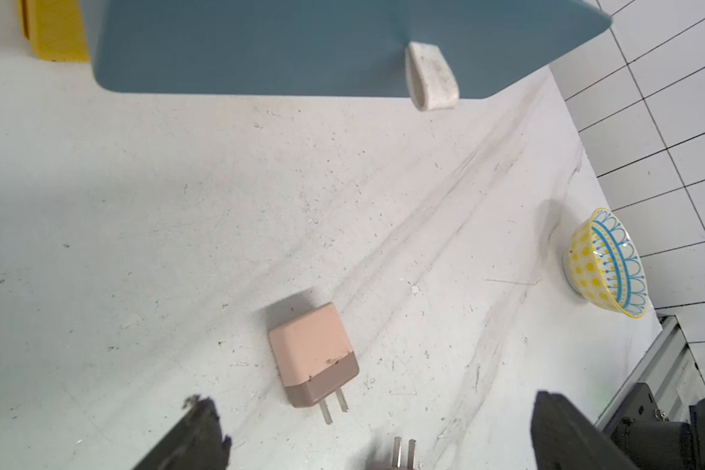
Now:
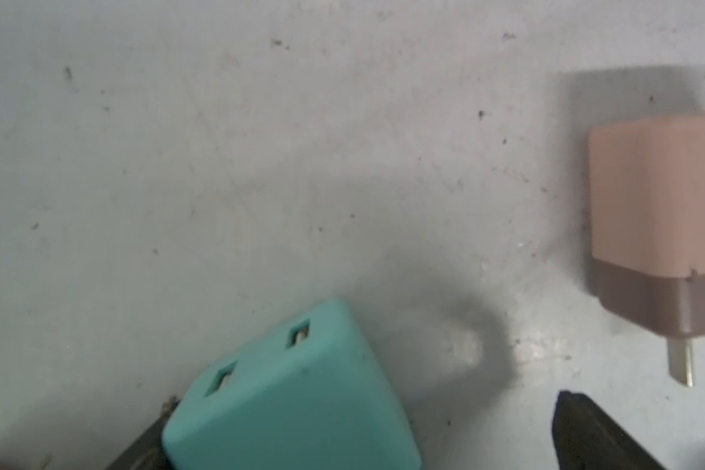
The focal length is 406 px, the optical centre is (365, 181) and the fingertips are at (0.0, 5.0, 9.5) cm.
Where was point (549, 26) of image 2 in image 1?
[241, 295]
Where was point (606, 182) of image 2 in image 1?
[279, 352]
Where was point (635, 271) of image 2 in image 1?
[295, 385]
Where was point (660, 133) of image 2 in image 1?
[288, 328]
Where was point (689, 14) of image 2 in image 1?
[297, 271]
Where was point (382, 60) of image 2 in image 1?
[167, 336]
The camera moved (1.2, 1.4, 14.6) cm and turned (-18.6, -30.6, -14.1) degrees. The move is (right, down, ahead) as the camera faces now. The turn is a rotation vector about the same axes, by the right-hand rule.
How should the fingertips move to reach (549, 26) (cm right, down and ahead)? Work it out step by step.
In image 1: (241, 295)
Lens distortion: small, but non-square pixels can throw off triangulation
Depth ~ 9.7 cm
Right of the camera ~ 4.4 cm
Down from the camera ~ -3.5 cm
From the fingertips = (right, down, depth) - fingertips = (4.4, -3.5, 9.7) - (0.0, 5.0, 9.5) = (4.4, -8.5, 0.2) cm
Between the fingers? no
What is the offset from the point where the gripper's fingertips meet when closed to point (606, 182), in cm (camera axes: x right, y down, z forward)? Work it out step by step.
In image 1: (279, 352)
Lens distortion: small
Without the rotation = (279, 352) rotated by (18.6, 30.6, 14.1) degrees = (478, 213)
Shift in x = 478 - 606 = -128 px
Pixels from centre = 478 - 365 = 113 px
Depth = (focal length * move right - pixels from centre * move ahead) / shift = (406 * 1.2 - 113 * 14.6) / (-128) = (487.2 - 1649.8) / (-128) = -1162.6 / (-128) = 9.1 cm
Right of the camera = (x - centre x) * depth / focal length = (606 - 365) * 9.1 / 406 = 5.4 cm
Down from the camera = (y - centre y) * depth / focal length = (182 - 181) * 9.1 / 406 = 0.0 cm
From the fingertips = (right, down, depth) - fingertips = (5.4, 0.0, 9.1) - (0.0, 5.0, 9.5) = (5.4, -5.0, -0.4) cm
Between the fingers? no
